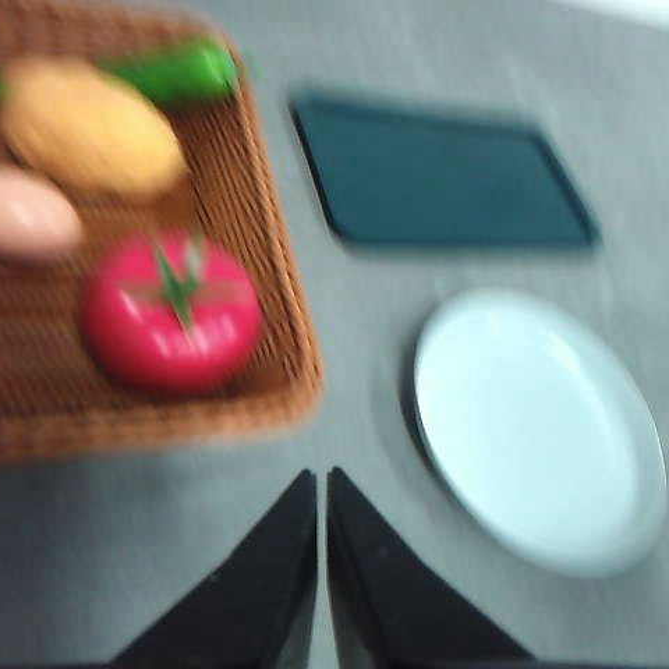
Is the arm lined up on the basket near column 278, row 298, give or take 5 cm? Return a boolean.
true
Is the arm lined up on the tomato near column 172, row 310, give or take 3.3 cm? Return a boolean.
false
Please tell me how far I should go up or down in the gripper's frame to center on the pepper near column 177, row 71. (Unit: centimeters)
8.6 cm up
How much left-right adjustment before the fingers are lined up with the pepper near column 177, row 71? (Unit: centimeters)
8.7 cm to the left
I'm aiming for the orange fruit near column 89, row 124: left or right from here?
left
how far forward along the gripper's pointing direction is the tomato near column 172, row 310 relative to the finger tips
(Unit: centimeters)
about 15.9 cm
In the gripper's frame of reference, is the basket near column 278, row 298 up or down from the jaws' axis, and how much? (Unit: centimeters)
2.6 cm down
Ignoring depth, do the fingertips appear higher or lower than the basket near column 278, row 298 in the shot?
lower
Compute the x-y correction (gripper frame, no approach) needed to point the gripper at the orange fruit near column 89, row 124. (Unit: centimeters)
12.1 cm to the left, then 5.8 cm up
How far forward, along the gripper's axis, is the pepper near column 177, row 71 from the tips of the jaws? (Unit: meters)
about 0.302 m
